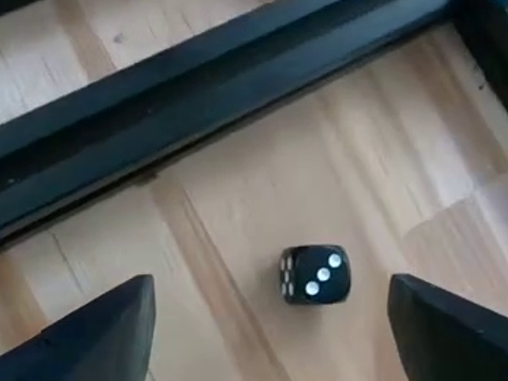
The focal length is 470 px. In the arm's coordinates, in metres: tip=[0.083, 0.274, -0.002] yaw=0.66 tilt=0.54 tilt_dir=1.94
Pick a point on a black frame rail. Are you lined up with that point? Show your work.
Black frame rail: at (199, 88)
Going straight down, the gripper lands at: (264, 291)
Gap right in the image: about -0.019 m
Gap up in the image: about 0.046 m
Image right, in the arm's axes = (cos(yaw), sin(yaw)) = (cos(0.66), sin(0.66)) = (0.790, 0.613)
Image up, in the arm's axes = (-sin(yaw), cos(yaw)) = (-0.613, 0.790)
Move = gap right * image right + gap up * image up = -0.019 * (0.790, 0.613) + 0.046 * (-0.613, 0.790) = (-0.043, 0.025) m
Target = tip + move = (0.083, 0.274) + (-0.043, 0.025) = (0.040, 0.299) m
Length of the move = sqrt((-0.043)^2 + 0.025^2) = 0.050 m
Lined up (within 0.02 m)? 0.050 >= 0.02, so no
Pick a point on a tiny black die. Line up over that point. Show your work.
Tiny black die: at (317, 276)
Going straight down, the gripper lands at: (264, 291)
Gap right in the image: about 0.009 m
Gap up in the image: about 0.004 m
Image right, in the arm's axes = (cos(yaw), sin(yaw)) = (cos(0.66), sin(0.66)) = (0.790, 0.613)
Image up, in the arm's axes = (-sin(yaw), cos(yaw)) = (-0.613, 0.790)
Move = gap right * image right + gap up * image up = 0.009 * (0.790, 0.613) + 0.004 * (-0.613, 0.790) = (0.005, 0.009) m
Target = tip + move = (0.083, 0.274) + (0.005, 0.009) = (0.088, 0.283) m
Length of the move = sqrt(0.005^2 + 0.009^2) = 0.010 m
Lined up to begin with (within 0.02 m)? 0.010 < 0.02, so yes
